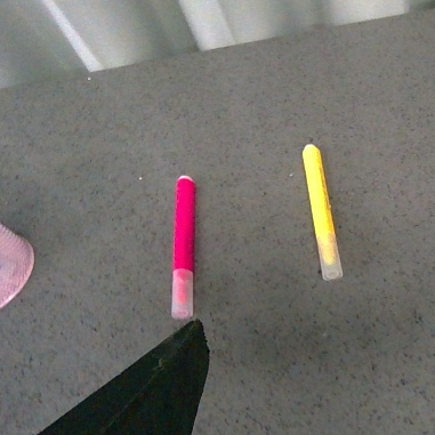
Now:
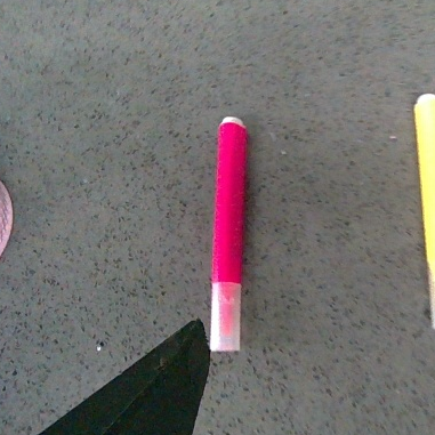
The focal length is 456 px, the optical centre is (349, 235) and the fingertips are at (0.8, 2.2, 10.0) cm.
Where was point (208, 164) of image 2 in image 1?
[170, 208]
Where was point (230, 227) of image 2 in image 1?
[185, 239]
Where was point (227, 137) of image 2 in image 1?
[182, 186]
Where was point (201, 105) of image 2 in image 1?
[165, 176]
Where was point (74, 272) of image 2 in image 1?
[76, 287]
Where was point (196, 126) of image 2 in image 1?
[162, 188]
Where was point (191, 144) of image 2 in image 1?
[158, 198]
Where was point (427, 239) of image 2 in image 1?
[314, 225]
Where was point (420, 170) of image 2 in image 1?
[308, 188]
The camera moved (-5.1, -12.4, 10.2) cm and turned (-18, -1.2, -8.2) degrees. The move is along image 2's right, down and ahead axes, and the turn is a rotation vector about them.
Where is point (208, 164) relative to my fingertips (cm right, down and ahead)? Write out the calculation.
In image 1: (170, 208)
Lens distortion: small
Corrected for the turn = (170, 208) rotated by (18, 1.2, 8.2) degrees = (184, 30)
Parallax in y = 30 - 164 = -134 px
Pixels from centre = 30 - 235 = -205 px
Depth = (focal length * move down - pixels from centre * move ahead) / parallax = (456 * (-12.4) - (-205) * 10.2) / (-134) = (-5654.4 - (-2091)) / (-134) = -3563.4 / (-134) = 26.6 cm
Right of the camera = (x - centre x) * depth / focal length = (208 - 349) * 26.6 / 456 = -8.2 cm
Down from the camera = (y - centre y) * depth / focal length = (164 - 235) * 26.6 / 456 = -4.1 cm
Offset = (right, down, depth) - fingertips = (-8.2, -4.1, 26.6) - (0.8, 2.2, 10.0) = (-9.0, -6.3, 16.6) cm
Between the fingers? no
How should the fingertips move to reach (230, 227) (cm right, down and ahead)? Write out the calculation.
In image 1: (185, 239)
Lens distortion: small
Corrected for the turn = (185, 239) rotated by (18, 1.2, 8.2) degrees = (199, 68)
Parallax in y = 68 - 227 = -159 px
Pixels from centre = 68 - 235 = -167 px
Depth = (focal length * move down - pixels from centre * move ahead) / parallax = (456 * (-12.4) - (-167) * 10.2) / (-159) = (-5654.4 - (-1703.4)) / (-159) = -3951 / (-159) = 24.8 cm
Right of the camera = (x - centre x) * depth / focal length = (230 - 349) * 24.8 / 456 = -6.5 cm
Down from the camera = (y - centre y) * depth / focal length = (227 - 235) * 24.8 / 456 = -0.4 cm
Offset = (right, down, depth) - fingertips = (-6.5, -0.4, 24.8) - (0.8, 2.2, 10.0) = (-7.3, -2.6, 14.8) cm
Between the fingers? no
